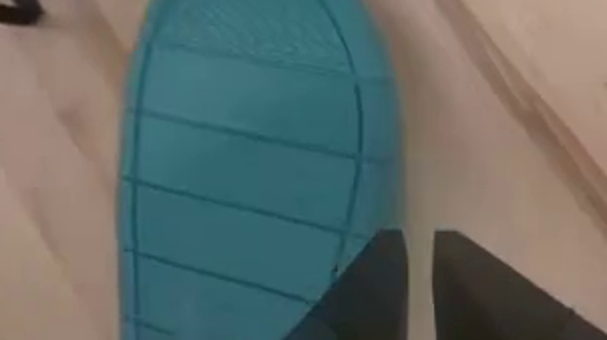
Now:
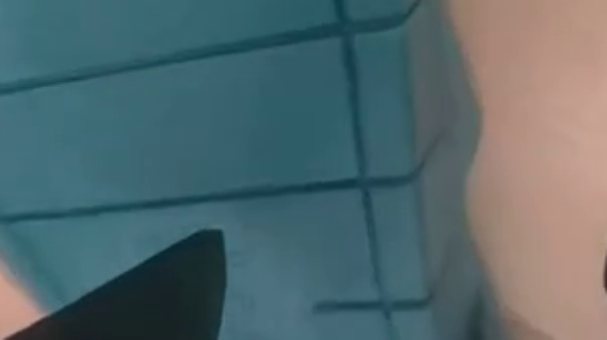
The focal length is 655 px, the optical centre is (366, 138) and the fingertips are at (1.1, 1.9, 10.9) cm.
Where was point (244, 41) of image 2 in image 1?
[292, 217]
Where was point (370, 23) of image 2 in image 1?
[357, 235]
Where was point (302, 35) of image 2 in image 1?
[322, 227]
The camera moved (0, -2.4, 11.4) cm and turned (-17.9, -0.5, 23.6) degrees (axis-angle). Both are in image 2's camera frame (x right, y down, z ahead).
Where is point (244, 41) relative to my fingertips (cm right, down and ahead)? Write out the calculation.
Same point in image 1: (292, 217)
Lens distortion: too large to triangulate
Estimated depth ≈ 11.2 cm
Right of the camera = (x − centre x) × depth / focal length = (244 − 366) × 11.2 / 655 = -2.1 cm
Down from the camera = (y − centre y) × depth / focal length = (41 − 138) × 11.2 / 655 = -1.7 cm
Offset = (right, down, depth) − fingertips = (-2.1, -1.7, 11.2) − (1.1, 1.9, 10.9) = (-3.2, -3.6, 0.3) cm
Would the fingertips close on that exact spot? no
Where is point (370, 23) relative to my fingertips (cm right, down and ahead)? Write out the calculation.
Same point in image 1: (357, 235)
Lens distortion: too large to triangulate
Estimated depth ≈ 11.0 cm
Right of the camera = (x − centre x) × depth / focal length = (370 − 366) × 11.0 / 655 = 0.1 cm
Down from the camera = (y − centre y) × depth / focal length = (23 − 138) × 11.0 / 655 = -1.9 cm
Offset = (right, down, depth) − fingertips = (0.1, -1.9, 11.0) − (1.1, 1.9, 10.9) = (-1.0, -3.8, 0.1) cm
Would the fingertips close on that exact spot? no
